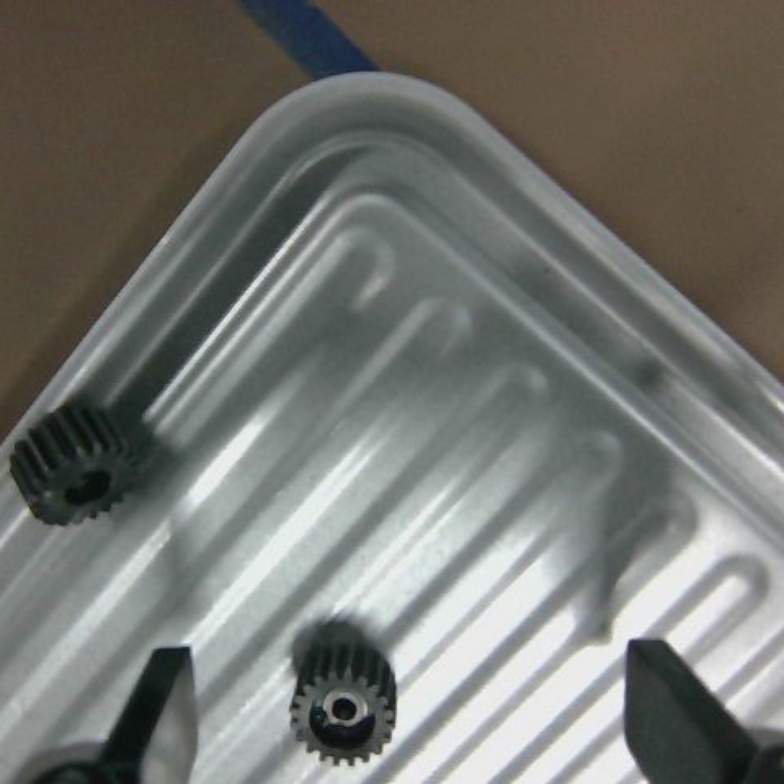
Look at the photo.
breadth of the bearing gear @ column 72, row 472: 0.8 in.
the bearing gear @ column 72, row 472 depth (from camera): 5.4 in.
